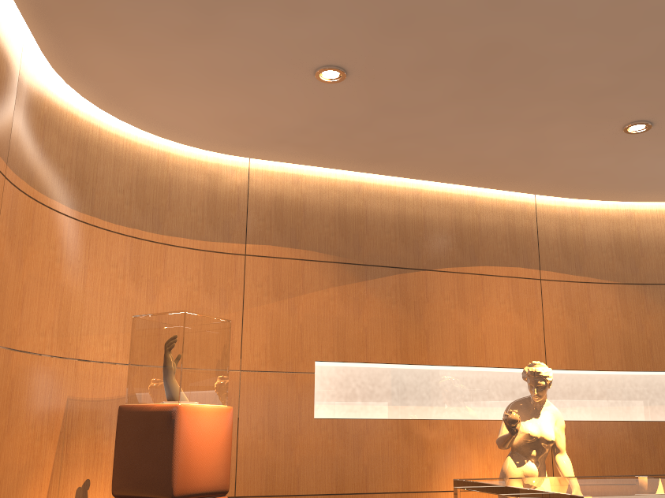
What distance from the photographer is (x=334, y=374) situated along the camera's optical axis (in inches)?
200

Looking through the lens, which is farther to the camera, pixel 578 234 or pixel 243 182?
pixel 578 234

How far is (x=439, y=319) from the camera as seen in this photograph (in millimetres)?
5435

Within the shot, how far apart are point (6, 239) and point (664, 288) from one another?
5085 millimetres

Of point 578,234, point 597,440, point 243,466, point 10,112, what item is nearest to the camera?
point 10,112

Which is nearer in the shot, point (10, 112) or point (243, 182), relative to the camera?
point (10, 112)

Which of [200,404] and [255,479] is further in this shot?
[255,479]

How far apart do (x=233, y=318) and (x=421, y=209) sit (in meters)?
1.76

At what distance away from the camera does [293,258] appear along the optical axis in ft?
17.1

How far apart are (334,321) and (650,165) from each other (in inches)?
105

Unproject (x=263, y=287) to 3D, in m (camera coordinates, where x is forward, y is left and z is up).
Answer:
(5.08, 0.50, -0.28)

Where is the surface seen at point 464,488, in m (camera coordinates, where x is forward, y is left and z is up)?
(1.93, -0.37, -0.67)

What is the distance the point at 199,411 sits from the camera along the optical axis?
3803mm

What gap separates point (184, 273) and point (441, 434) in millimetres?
2231

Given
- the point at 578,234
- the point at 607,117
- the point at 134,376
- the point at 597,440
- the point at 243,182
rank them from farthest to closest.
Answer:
the point at 578,234, the point at 597,440, the point at 243,182, the point at 607,117, the point at 134,376

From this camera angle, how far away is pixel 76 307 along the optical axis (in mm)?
4225

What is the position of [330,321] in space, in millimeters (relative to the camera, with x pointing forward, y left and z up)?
(5167, 17, -539)

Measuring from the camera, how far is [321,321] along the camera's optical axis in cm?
515

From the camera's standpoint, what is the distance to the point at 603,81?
3970mm

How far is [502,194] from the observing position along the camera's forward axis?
5891 mm

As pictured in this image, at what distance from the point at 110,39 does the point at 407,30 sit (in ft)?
4.99

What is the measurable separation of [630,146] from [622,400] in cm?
216

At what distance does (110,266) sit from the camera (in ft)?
14.7
